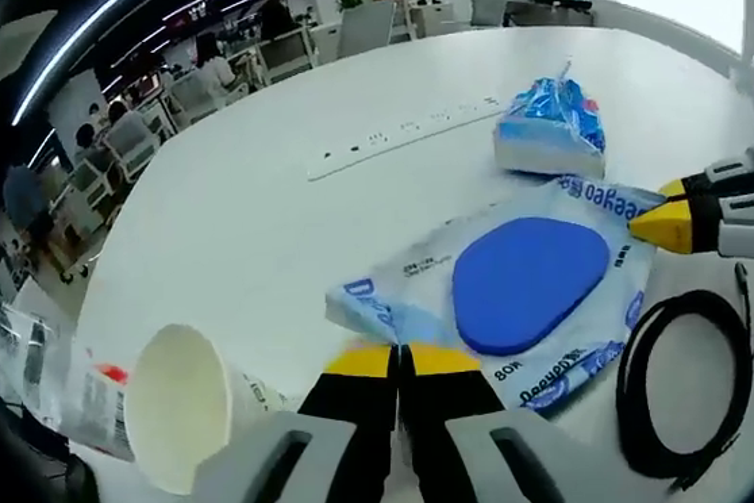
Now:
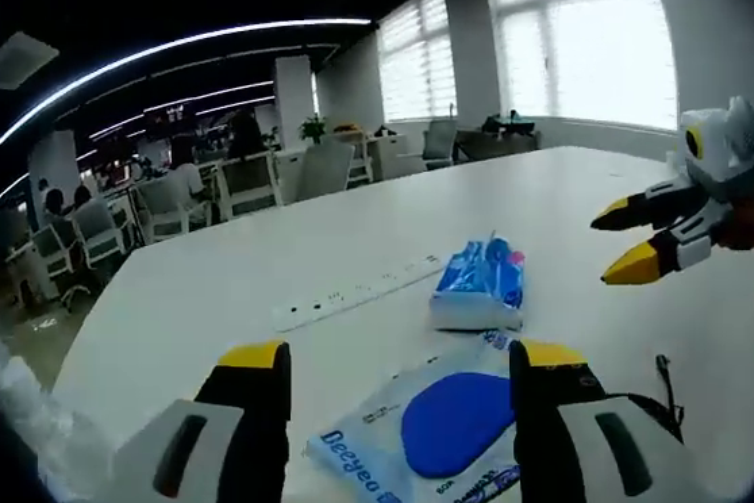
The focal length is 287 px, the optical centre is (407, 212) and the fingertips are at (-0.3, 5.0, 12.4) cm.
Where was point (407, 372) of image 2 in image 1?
[463, 217]
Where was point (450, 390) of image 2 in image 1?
[517, 236]
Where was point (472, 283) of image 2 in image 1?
[549, 110]
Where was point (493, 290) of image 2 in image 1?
[572, 125]
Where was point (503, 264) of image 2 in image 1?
[577, 108]
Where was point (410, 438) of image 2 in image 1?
[462, 301]
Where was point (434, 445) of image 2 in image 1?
[495, 311]
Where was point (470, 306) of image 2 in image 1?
[545, 142]
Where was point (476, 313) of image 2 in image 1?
[551, 152]
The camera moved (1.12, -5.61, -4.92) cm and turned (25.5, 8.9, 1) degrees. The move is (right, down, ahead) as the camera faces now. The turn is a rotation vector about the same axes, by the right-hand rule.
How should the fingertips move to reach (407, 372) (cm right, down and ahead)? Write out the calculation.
In image 1: (463, 217)
Lens distortion: too large to triangulate
Depth by eye ≈ 23.2 cm
Right of the camera ≈ -0.1 cm
Down from the camera ≈ 14.6 cm
Offset = (right, down, depth) − fingertips = (-0.1, 14.6, 23.2) − (-0.3, 5.0, 12.4) = (0.2, 9.6, 10.8) cm
Would the fingertips close on that exact spot? no
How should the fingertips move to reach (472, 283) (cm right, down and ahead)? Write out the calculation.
In image 1: (549, 110)
Lens distortion: too large to triangulate
Depth by eye ≈ 28.5 cm
Right of the camera ≈ 6.7 cm
Down from the camera ≈ 7.3 cm
Offset = (right, down, depth) − fingertips = (6.7, 7.3, 28.5) − (-0.3, 5.0, 12.4) = (7.0, 2.3, 16.1) cm
Would the fingertips close on that exact spot? no
